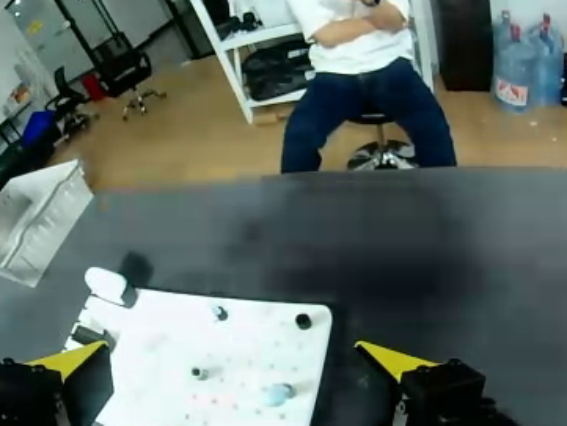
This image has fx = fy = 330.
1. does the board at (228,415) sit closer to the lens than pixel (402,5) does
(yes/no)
Yes.
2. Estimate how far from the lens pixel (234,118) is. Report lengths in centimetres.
Around 226.8 centimetres.
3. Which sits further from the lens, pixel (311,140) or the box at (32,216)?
Pixel (311,140).
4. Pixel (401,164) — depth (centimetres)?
Around 149.2 centimetres.
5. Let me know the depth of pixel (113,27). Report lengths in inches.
Around 147.7 inches.
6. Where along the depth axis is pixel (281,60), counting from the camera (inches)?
Around 73.0 inches.
